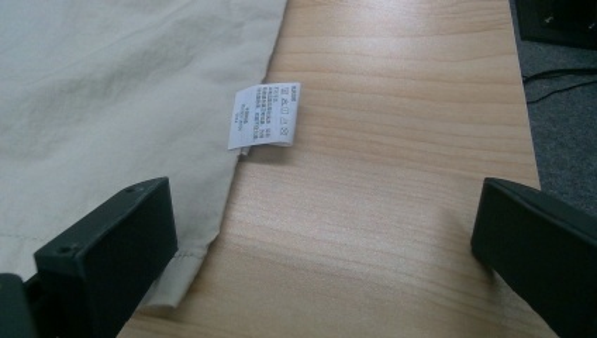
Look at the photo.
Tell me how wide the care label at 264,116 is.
Around 1.0 in.
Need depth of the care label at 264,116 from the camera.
Around 4.7 in.
